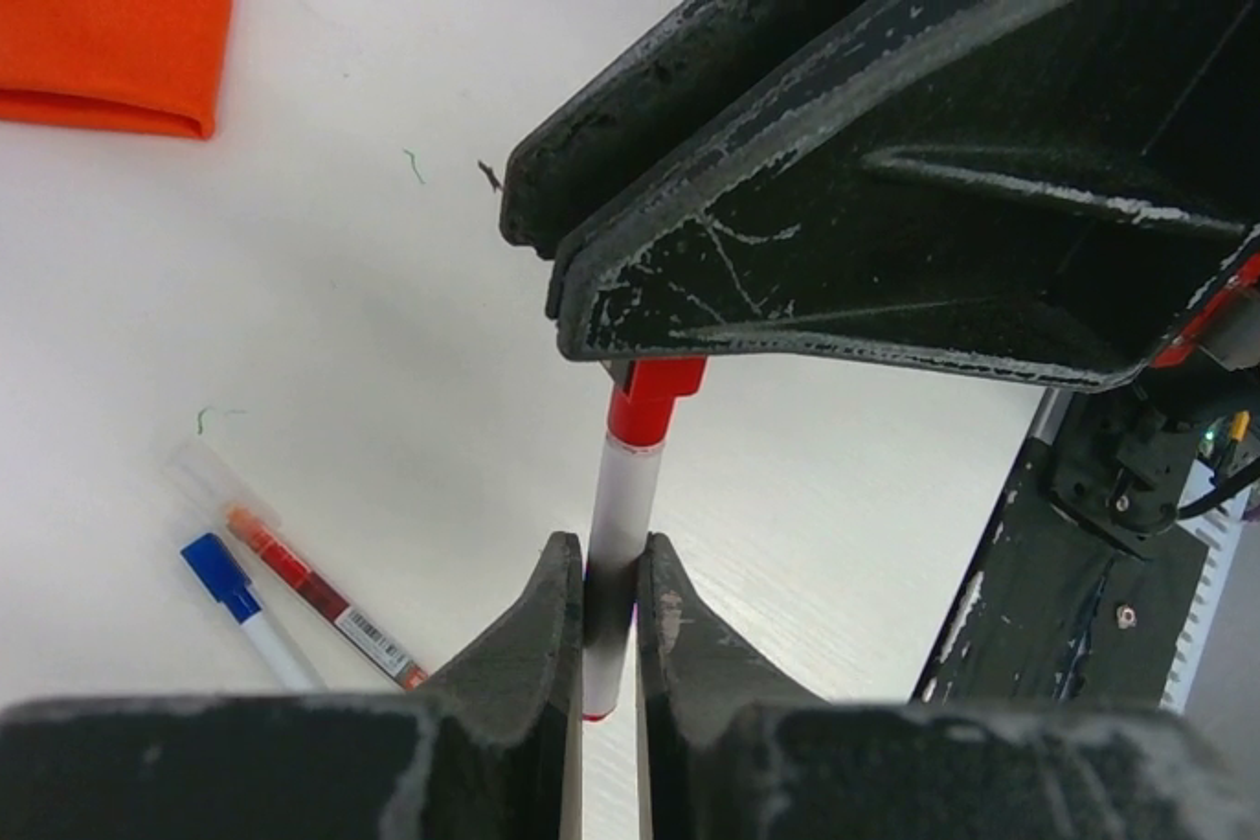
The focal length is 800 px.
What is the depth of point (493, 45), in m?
0.36
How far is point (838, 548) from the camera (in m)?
0.35
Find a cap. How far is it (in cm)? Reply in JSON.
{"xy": [208, 556], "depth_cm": 27.5}
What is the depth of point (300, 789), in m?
0.03
